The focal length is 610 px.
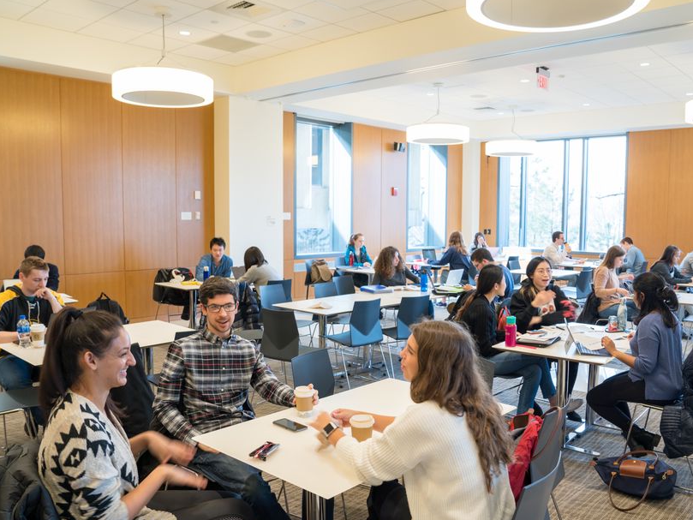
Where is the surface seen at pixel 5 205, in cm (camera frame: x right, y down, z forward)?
(-416, -67, 775)

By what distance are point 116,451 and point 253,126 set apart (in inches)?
320

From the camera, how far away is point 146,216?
907 cm

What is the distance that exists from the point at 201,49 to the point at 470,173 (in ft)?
25.9

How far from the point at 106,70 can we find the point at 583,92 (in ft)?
24.8

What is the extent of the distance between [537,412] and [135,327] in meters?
3.06

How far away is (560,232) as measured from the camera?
11.0m

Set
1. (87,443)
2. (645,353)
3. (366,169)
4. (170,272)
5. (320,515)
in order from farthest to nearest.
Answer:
(366,169)
(170,272)
(645,353)
(320,515)
(87,443)

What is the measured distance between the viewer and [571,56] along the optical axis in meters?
6.56

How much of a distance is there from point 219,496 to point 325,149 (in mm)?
9768

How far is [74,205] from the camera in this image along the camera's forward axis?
27.4 ft

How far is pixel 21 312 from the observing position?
179 inches

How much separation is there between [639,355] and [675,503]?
88 cm

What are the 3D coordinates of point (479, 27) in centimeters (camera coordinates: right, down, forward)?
(136, -238, 626)

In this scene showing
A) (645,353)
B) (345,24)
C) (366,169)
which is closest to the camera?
(645,353)

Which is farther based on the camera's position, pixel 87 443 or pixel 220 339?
pixel 220 339

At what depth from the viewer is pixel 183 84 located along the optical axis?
603 centimetres

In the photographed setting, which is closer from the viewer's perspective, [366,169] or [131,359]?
[131,359]

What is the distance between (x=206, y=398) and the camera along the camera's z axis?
2.91 metres

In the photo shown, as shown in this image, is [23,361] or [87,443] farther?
[23,361]

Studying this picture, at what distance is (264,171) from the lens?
979 centimetres

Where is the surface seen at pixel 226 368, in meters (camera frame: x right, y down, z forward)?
(-0.57, 0.52, 2.94)

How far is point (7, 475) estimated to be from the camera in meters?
1.79
